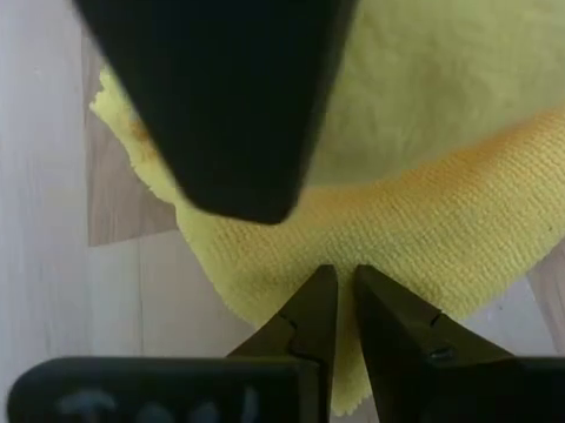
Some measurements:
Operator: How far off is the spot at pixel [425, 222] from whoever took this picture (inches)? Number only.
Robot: 4.2
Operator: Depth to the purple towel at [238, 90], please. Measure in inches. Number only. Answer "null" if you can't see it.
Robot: null
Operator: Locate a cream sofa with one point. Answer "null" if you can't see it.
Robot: null
